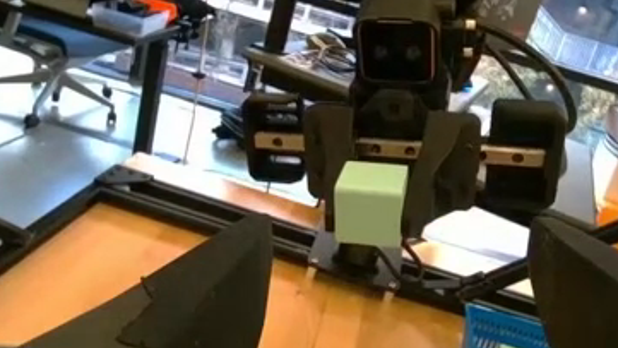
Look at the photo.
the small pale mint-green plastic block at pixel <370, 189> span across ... 3 cm
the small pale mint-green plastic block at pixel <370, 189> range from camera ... 26 cm
